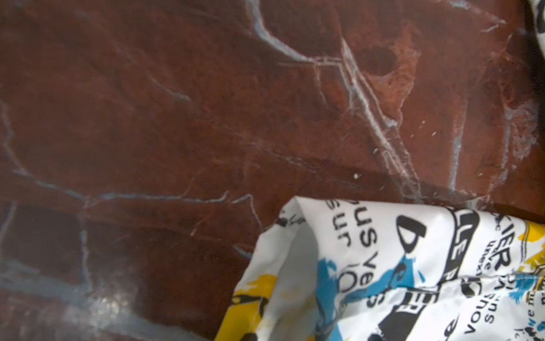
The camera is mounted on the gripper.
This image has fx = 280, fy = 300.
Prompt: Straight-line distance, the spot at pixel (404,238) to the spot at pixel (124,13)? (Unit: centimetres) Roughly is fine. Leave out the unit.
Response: 10

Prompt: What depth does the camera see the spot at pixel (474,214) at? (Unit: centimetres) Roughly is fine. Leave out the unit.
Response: 9

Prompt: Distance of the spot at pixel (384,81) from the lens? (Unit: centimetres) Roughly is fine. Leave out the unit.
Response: 10

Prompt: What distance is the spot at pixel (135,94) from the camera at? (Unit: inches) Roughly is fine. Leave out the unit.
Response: 3

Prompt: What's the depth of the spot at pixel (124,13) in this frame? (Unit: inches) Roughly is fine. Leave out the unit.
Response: 3

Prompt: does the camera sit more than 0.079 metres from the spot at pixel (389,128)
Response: Yes.

